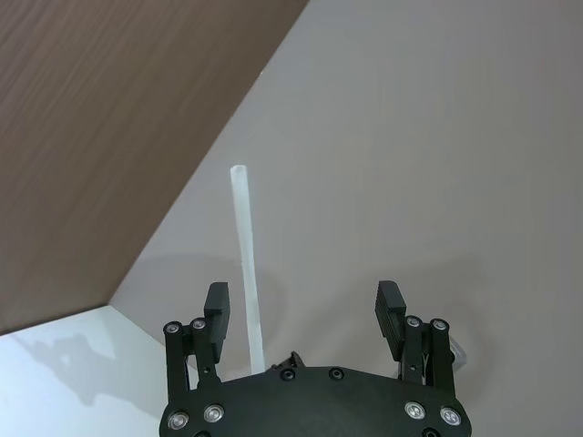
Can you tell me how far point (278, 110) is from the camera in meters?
0.742

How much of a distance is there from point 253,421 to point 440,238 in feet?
2.097

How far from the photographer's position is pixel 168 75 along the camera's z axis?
50.9 cm

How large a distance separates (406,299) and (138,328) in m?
0.564

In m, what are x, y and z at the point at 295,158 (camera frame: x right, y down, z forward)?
(0.010, -0.125, 0.733)

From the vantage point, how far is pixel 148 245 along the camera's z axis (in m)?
0.773

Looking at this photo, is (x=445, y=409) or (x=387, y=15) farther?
(x=387, y=15)

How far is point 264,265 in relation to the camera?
0.742 metres

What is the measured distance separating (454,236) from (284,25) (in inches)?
21.35

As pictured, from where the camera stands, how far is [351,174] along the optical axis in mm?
714

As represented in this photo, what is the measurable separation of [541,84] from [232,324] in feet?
2.482

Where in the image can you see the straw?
[246,263]

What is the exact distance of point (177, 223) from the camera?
76.6cm

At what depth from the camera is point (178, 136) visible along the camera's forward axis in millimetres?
626

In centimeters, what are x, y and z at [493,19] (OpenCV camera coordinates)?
(38.6, -38.3, 67.6)

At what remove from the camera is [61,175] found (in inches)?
17.54

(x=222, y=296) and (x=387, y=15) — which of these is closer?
(x=222, y=296)

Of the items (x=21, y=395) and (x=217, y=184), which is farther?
(x=217, y=184)
